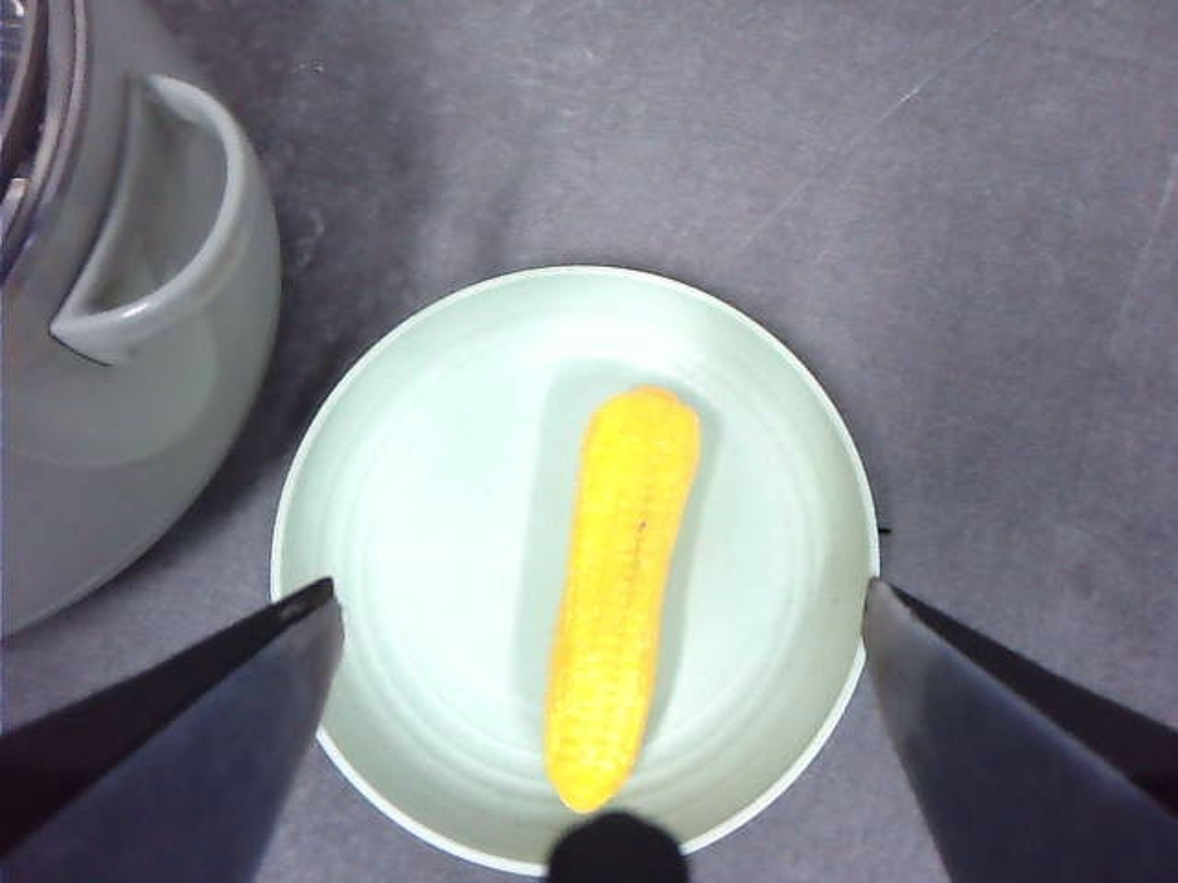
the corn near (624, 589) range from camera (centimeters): 25.6
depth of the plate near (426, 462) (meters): 0.304
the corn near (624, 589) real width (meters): 0.032
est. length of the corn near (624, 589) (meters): 0.136
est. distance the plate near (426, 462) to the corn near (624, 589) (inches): 3.7
